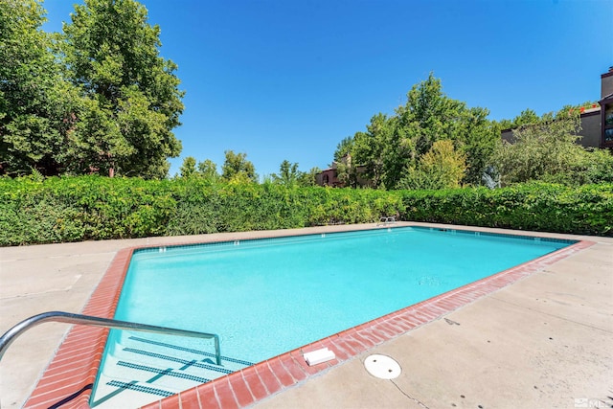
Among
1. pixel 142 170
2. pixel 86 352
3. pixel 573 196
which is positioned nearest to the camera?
pixel 86 352

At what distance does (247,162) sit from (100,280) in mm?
28637

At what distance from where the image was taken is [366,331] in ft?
9.25

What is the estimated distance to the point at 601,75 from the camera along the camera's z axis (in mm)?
21484

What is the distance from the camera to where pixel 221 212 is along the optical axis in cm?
1117

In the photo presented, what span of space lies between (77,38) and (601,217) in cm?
2774

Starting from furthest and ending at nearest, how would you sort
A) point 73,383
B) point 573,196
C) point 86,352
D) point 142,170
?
point 142,170 → point 573,196 → point 86,352 → point 73,383

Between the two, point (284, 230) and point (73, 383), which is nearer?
point (73, 383)

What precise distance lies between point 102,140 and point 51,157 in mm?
3178

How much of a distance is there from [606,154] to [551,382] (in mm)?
20765

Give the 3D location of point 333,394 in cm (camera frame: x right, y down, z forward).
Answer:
(21, 143, 189)

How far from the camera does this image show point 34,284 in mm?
4336

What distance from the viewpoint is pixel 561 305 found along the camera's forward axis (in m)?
3.51

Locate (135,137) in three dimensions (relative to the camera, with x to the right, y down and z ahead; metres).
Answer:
(-10.65, -4.18, 15.62)

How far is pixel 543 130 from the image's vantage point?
19.6 m

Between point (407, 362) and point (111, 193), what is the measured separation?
34.3 ft

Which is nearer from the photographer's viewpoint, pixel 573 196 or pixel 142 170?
pixel 573 196

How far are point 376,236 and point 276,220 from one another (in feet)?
16.8

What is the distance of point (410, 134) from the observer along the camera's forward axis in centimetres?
2727

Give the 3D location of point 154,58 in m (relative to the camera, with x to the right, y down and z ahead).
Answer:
(-10.60, -10.17, 17.52)

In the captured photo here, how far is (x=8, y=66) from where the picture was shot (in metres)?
11.8

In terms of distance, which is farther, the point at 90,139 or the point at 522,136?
the point at 522,136

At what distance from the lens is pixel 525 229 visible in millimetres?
11523
